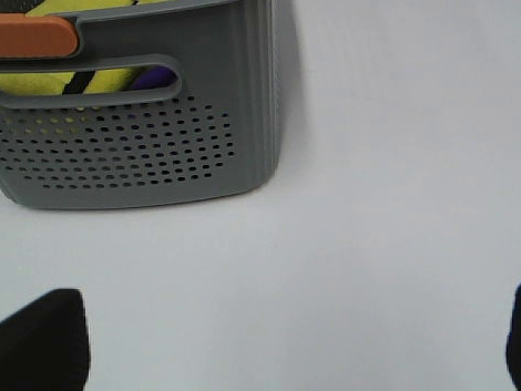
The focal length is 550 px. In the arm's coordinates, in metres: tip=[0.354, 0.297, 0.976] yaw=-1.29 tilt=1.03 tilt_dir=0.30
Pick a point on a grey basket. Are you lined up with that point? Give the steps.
Grey basket: at (145, 104)
Where the gripper would land if lowered straight down: below the picture
Error right in the picture ~ -0.095 m
Error up in the picture ~ 0.199 m
Picture right, in the arm's axes = (cos(yaw), sin(yaw)) = (cos(-1.29), sin(-1.29)) = (0.277, -0.961)
Picture up, in the arm's axes = (-sin(yaw), cos(yaw)) = (0.961, 0.277)
Move = error right * picture right + error up * picture up = -0.095 * (0.277, -0.961) + 0.199 * (0.961, 0.277) = (0.165, 0.146) m
Goal = tip + move = (0.354, 0.297) + (0.165, 0.146) = (0.519, 0.443) m
Distance to move = sqrt(0.165**2 + 0.146**2) = 0.220 m
Lined up (within 0.02 m)? 0.220 >= 0.02, so no
